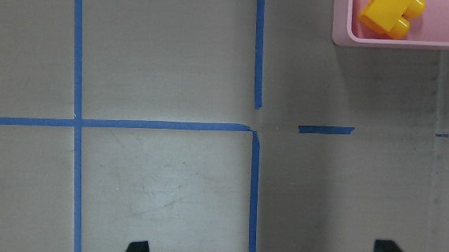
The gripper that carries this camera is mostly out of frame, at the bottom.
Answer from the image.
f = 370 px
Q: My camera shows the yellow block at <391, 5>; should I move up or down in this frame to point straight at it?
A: up
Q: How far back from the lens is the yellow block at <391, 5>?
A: 44.2 cm
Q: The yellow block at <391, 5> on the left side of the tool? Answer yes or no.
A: no
